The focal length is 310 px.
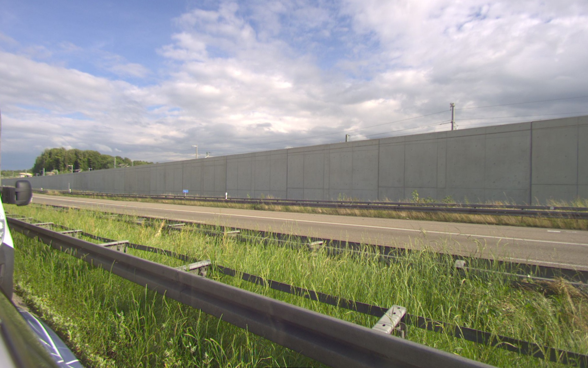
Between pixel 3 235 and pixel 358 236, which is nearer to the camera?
pixel 3 235

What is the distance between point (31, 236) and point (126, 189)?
56.3 m

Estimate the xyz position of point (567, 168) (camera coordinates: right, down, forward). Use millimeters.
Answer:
(16347, -810, 17959)

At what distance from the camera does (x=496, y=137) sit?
66.3 feet

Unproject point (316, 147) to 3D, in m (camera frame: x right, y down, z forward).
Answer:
(2.57, -3.36, 29.51)

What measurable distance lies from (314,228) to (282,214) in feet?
28.6

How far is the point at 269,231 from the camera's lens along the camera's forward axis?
38.9 ft

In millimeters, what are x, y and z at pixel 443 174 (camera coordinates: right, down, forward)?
(11254, -640, 22244)

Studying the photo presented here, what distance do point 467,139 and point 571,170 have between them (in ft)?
18.8

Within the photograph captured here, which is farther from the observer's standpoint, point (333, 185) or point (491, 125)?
point (333, 185)

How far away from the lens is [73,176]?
253 feet

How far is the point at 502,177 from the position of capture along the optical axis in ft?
65.5

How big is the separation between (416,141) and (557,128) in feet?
26.7

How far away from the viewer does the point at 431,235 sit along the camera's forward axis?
1050 centimetres

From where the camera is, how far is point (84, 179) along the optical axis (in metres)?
71.1

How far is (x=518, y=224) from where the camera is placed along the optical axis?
562 inches

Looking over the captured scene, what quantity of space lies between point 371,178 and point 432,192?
4.93 metres

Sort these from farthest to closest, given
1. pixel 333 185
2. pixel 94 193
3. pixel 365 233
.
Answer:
pixel 94 193, pixel 333 185, pixel 365 233

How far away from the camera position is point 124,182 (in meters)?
57.3

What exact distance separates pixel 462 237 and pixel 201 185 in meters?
36.0

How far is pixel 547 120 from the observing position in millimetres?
18588

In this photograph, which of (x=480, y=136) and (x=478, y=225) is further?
(x=480, y=136)

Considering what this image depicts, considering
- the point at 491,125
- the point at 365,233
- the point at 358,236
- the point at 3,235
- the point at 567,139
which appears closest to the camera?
the point at 3,235
